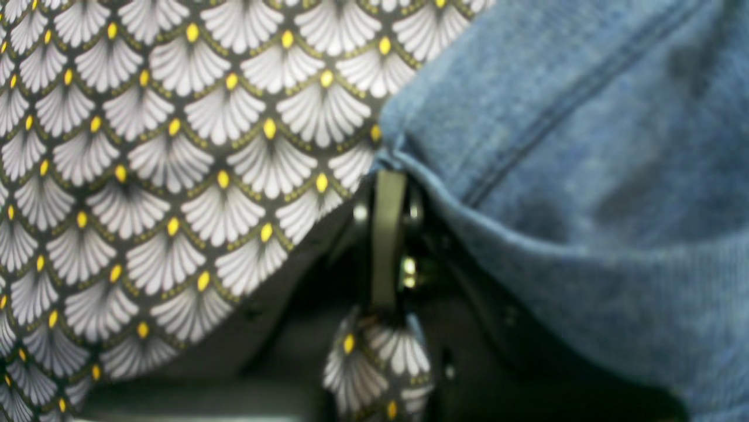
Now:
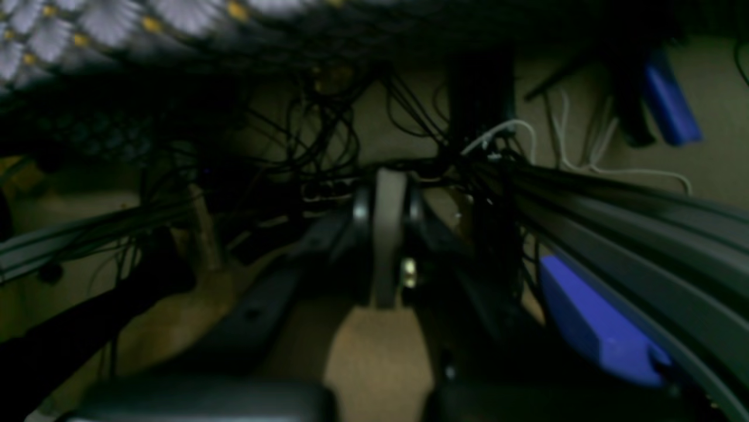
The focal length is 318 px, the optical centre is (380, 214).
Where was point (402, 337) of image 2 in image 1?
out of view
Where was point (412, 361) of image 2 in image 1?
out of view
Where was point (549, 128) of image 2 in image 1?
hidden
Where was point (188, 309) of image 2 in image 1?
out of view
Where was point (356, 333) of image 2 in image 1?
out of view
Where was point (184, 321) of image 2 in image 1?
out of view
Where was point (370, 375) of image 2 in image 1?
out of view
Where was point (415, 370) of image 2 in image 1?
out of view
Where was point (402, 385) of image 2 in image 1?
out of view
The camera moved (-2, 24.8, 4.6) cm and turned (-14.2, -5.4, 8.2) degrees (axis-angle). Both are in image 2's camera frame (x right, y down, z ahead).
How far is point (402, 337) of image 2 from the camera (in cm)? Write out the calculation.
Same point in image 1: out of view, so can't triangulate
Depth by eye ≈ 100.8 cm
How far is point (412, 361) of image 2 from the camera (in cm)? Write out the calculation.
Same point in image 1: out of view, so can't triangulate
Depth by eye ≈ 101.0 cm
